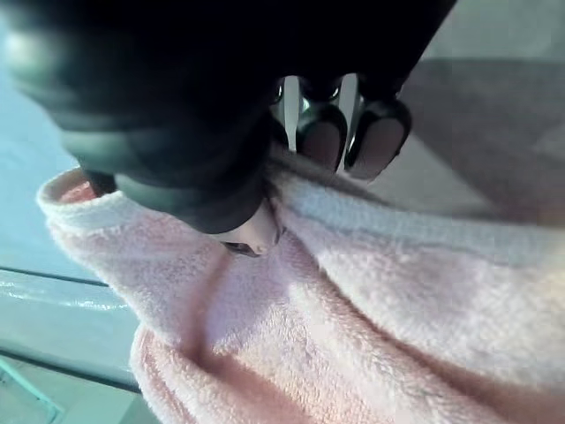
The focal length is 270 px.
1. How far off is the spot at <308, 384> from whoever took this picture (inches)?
4.5in
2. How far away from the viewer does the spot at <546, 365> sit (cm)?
11.3cm
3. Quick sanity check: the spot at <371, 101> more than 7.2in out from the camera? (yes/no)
no
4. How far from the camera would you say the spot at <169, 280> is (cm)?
9.7cm
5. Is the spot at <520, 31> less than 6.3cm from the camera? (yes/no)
no
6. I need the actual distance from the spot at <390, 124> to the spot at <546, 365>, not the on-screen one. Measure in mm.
128mm
